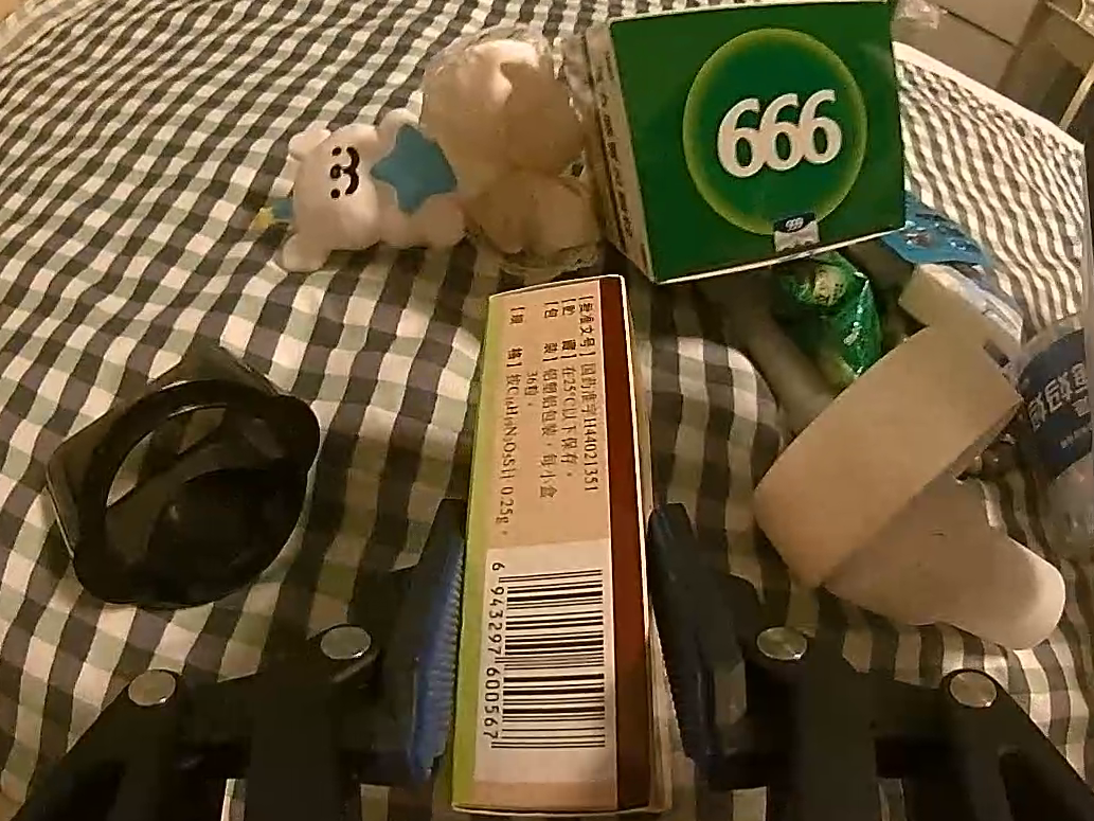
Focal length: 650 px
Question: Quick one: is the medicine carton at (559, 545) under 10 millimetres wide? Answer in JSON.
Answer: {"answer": false}

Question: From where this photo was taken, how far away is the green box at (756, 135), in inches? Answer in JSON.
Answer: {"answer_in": 6.6}

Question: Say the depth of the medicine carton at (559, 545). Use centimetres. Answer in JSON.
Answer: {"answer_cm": 10.3}

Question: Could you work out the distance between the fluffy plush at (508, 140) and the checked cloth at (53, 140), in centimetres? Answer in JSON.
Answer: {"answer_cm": 24.7}

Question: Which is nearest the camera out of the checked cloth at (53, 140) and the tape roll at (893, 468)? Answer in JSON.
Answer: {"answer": "tape roll"}

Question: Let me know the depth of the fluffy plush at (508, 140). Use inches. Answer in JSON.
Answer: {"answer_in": 7.6}

